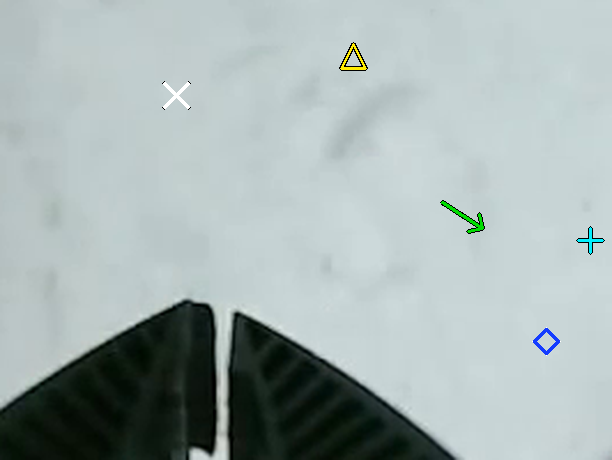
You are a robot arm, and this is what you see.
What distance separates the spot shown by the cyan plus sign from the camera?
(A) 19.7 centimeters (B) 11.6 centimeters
A

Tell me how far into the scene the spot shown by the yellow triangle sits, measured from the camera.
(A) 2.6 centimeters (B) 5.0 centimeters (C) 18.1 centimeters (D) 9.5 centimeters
C

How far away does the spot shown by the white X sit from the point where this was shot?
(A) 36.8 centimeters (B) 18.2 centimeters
B

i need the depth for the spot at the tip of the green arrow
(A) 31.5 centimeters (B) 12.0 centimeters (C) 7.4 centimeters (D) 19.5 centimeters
D

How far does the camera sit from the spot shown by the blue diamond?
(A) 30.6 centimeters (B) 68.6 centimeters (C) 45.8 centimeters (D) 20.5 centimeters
D

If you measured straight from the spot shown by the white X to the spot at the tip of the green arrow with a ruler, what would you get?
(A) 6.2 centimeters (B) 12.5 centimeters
A

